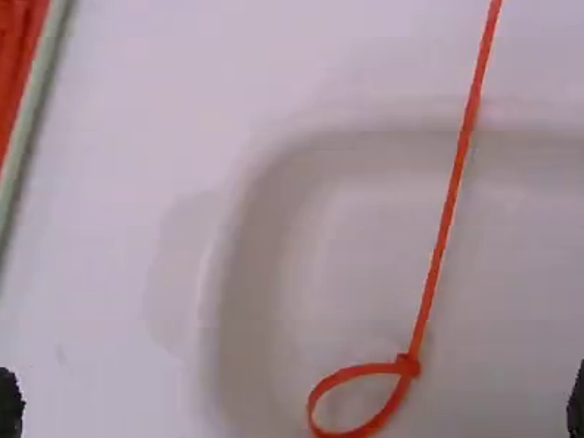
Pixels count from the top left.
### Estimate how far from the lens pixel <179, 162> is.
282 mm.

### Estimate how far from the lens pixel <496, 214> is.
225 mm.

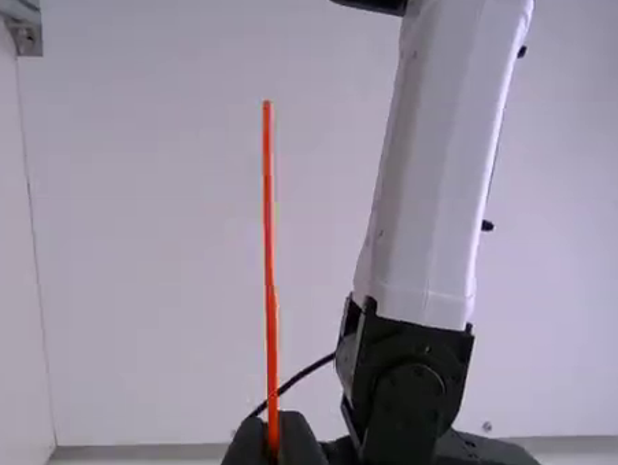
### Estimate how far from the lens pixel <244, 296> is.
827 mm.

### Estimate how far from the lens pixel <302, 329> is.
845 mm.

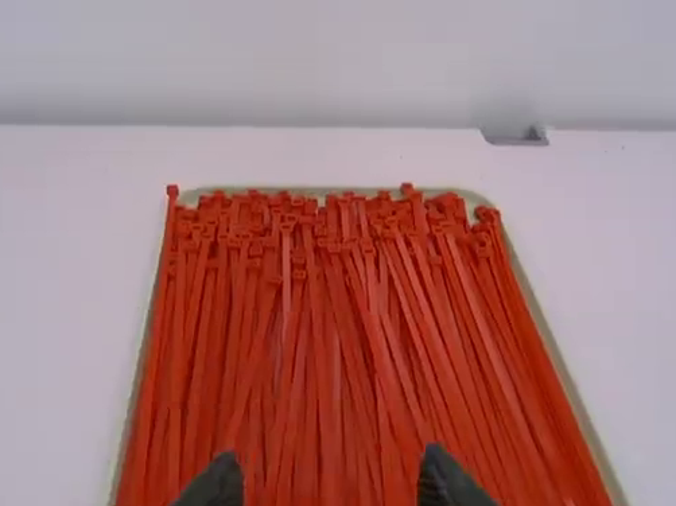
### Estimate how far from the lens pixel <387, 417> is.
288 mm.

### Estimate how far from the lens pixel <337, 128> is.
536 mm.

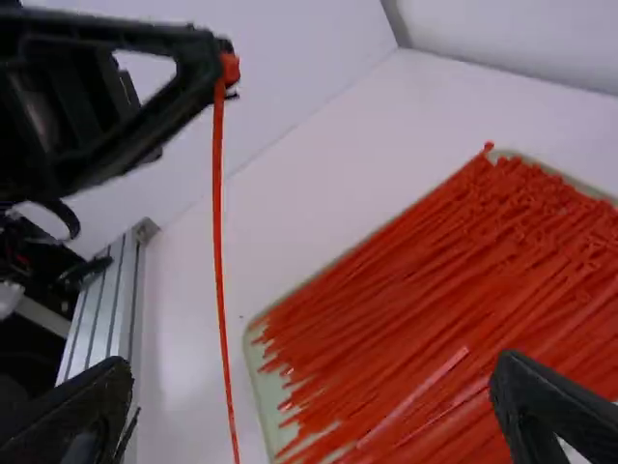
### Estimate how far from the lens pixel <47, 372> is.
970 mm.

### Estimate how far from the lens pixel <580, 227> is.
318 mm.

